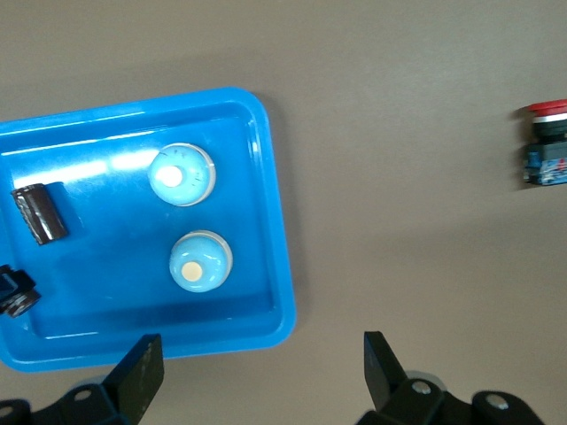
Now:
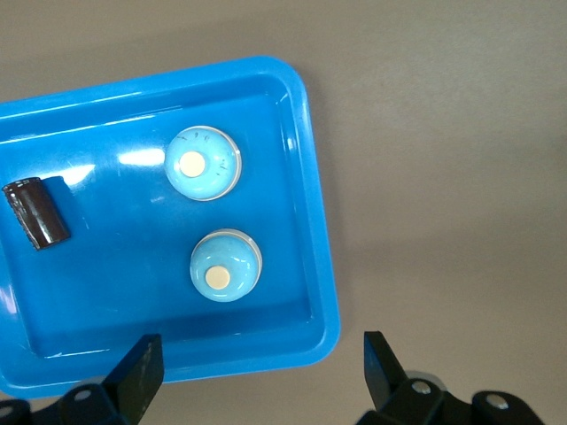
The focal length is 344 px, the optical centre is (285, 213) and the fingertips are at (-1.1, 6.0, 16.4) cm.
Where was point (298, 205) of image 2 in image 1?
[261, 211]
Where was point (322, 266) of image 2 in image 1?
[281, 263]
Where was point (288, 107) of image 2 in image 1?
[253, 130]
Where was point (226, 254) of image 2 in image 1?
[200, 252]
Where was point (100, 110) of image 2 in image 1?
[96, 128]
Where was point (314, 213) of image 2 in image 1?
[273, 219]
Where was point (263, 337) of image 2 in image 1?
[233, 323]
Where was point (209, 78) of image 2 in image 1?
[187, 104]
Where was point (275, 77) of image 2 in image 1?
[242, 105]
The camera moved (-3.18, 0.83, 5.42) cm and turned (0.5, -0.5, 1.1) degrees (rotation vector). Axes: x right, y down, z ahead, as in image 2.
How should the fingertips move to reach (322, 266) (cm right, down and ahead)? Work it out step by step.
In image 1: (281, 263)
Lens distortion: small
With the camera's turn undone = (281, 263) rotated by (-0.5, 0.5, -1.1) degrees = (285, 266)
Shift in x = 285 − 322 = -37 px
Pixels from centre = 285 − 285 = 0 px
Depth = (focal length × move right − pixels from centre × move ahead) ÷ shift = (344 × (-3.18) − 0 × 5.42) ÷ (-37) = (-1093.92 − 0) ÷ (-37) = -1093.92 ÷ (-37) = 29.6 cm
Right of the camera = (x − centre x) × depth ÷ focal length = (322 − 285) × 29.6 ÷ 344 = 3.2 cm
Down from the camera = (y − centre y) × depth ÷ focal length = (266 − 213) × 29.6 ÷ 344 = 4.6 cm
Offset = (right, down, depth) − fingertips = (3.2, 4.6, 29.6) − (-1.1, 6.0, 16.4) = (4.3, -1.4, 13.2) cm
Would the fingertips close on that exact spot? no
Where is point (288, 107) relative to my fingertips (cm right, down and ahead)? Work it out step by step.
In image 1: (253, 130)
Lens distortion: small
With the camera's turn undone = (253, 130) rotated by (-0.5, 0.5, -1.1) degrees = (255, 134)
Shift in x = 255 − 288 = -33 px
Pixels from centre = 255 − 285 = -30 px
Depth = (focal length × move right − pixels from centre × move ahead) ÷ shift = (344 × (-3.18) − (-30) × 5.42) ÷ (-33) = (-1093.92 − (-162.6)) ÷ (-33) = -931.32 ÷ (-33) = 28.2 cm
Right of the camera = (x − centre x) × depth ÷ focal length = (288 − 285) × 28.2 ÷ 344 = 0.2 cm
Down from the camera = (y − centre y) × depth ÷ focal length = (107 − 213) × 28.2 ÷ 344 = -8.7 cm
Offset = (right, down, depth) − fingertips = (0.2, -8.7, 28.2) − (-1.1, 6.0, 16.4) = (1.3, -14.7, 11.8) cm
Would the fingertips close on that exact spot? no
